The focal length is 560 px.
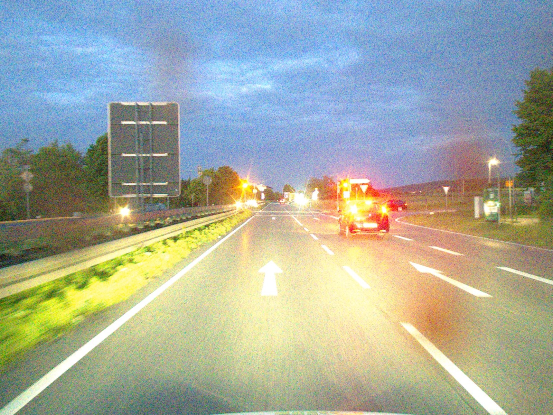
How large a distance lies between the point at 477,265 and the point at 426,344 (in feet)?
25.0

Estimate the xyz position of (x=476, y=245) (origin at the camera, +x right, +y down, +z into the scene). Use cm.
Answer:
(683, 123, 1894)

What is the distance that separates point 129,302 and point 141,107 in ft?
43.9

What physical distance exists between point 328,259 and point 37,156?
38121 millimetres

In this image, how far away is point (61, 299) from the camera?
691 cm

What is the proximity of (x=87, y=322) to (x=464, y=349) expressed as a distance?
14.4 feet

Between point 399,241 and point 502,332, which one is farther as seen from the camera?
point 399,241

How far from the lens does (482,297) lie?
879 cm

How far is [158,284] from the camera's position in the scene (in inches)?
390

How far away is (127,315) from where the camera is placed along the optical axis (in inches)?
287

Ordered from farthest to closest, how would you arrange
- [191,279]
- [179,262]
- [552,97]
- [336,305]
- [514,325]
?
[552,97]
[179,262]
[191,279]
[336,305]
[514,325]

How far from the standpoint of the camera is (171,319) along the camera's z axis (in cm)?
715

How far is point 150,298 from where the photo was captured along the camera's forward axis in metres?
8.52

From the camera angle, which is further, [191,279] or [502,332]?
[191,279]

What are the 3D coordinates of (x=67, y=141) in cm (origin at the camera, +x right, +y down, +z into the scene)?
(-1848, -552, 4978)

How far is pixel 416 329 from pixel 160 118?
15.7 meters

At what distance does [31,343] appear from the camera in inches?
211

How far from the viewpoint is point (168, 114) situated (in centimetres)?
2050

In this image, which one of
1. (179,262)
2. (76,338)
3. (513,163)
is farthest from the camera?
(513,163)

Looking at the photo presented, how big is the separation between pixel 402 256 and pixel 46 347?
10819mm

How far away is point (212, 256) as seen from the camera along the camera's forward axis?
48.8ft

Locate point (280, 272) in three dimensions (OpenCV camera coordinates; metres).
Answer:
(0.08, 1.29, 11.64)
